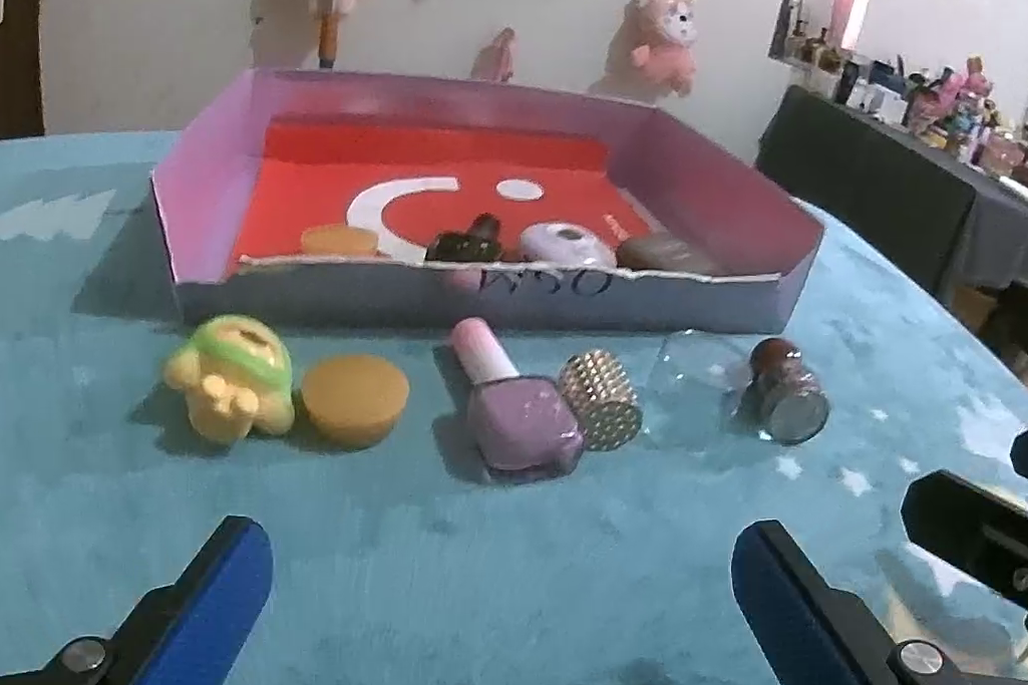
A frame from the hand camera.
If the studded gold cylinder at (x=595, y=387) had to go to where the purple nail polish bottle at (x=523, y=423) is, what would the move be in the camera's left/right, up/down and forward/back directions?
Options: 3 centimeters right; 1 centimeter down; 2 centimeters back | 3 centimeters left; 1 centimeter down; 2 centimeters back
3 centimeters left; 1 centimeter down; 2 centimeters back
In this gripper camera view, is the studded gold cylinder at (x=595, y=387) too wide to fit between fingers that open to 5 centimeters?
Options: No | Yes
No
